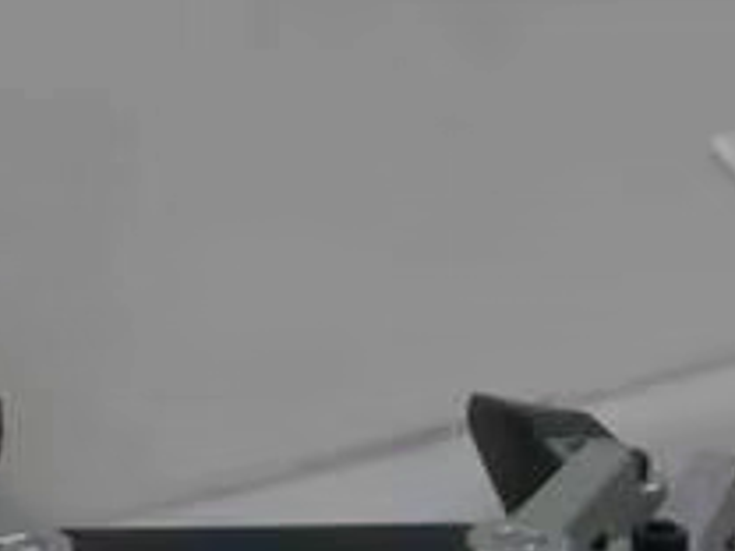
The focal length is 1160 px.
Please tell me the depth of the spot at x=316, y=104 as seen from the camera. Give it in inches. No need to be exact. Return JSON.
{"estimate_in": 26}
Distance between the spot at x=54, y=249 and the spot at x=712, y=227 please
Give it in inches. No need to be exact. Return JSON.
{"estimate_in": 15}
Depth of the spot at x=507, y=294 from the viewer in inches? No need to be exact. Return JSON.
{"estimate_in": 27}
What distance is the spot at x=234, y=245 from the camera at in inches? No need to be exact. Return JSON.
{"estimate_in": 27}
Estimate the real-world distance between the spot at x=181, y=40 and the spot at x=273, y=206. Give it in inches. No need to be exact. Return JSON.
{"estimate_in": 4}
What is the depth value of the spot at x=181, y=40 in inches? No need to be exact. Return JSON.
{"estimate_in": 26}
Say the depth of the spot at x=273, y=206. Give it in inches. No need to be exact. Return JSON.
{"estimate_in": 27}
